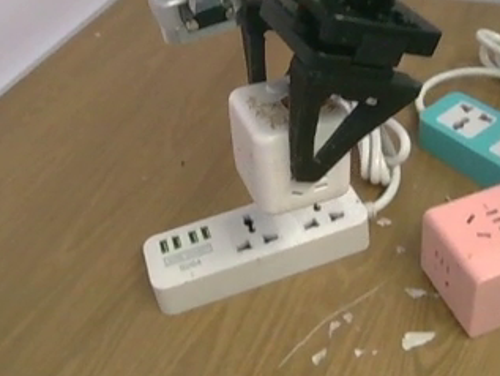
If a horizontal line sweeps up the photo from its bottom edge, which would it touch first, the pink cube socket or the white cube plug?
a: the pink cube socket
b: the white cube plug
a
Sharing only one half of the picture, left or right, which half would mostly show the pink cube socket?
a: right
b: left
a
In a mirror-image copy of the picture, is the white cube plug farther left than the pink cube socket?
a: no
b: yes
a
